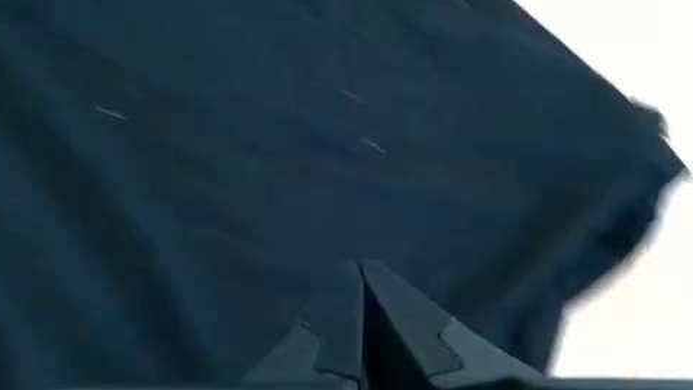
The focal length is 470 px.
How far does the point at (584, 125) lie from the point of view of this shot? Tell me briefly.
The estimated depth of the point at (584, 125) from the camera is 11.1 in.

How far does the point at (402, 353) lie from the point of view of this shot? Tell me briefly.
The estimated depth of the point at (402, 353) from the camera is 2.7 in.

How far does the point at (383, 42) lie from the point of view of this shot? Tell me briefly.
The estimated depth of the point at (383, 42) from the camera is 9.8 in.

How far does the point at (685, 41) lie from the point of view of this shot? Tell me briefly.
The estimated depth of the point at (685, 41) from the camera is 13.5 in.

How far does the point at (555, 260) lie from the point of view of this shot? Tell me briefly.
The estimated depth of the point at (555, 260) from the camera is 9.7 in.

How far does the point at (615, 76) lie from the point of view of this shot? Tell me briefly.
The estimated depth of the point at (615, 76) from the camera is 12.2 in.

